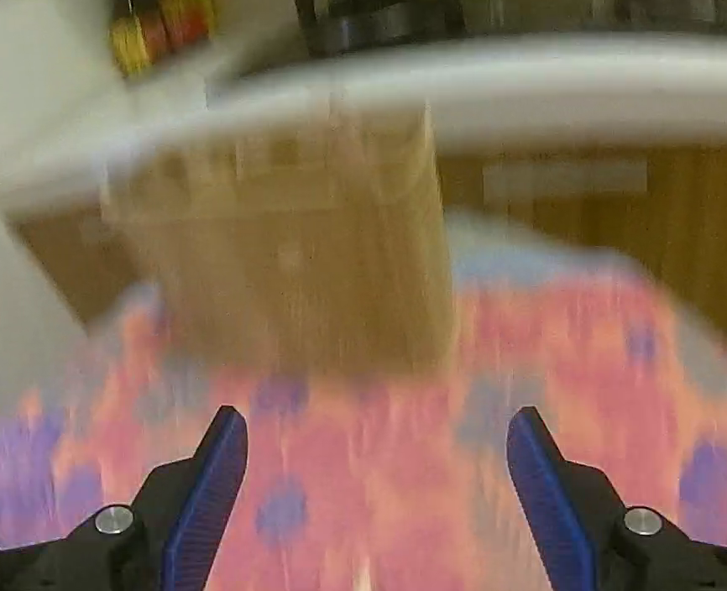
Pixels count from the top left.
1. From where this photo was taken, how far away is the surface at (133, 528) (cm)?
Around 7.2 cm
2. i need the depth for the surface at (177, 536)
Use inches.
Around 2.9 in
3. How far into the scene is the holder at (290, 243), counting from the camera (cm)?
Around 25.2 cm
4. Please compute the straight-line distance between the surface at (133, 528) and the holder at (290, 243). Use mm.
Around 191 mm
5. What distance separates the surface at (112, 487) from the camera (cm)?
Around 30.1 cm
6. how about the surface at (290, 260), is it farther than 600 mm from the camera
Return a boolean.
False
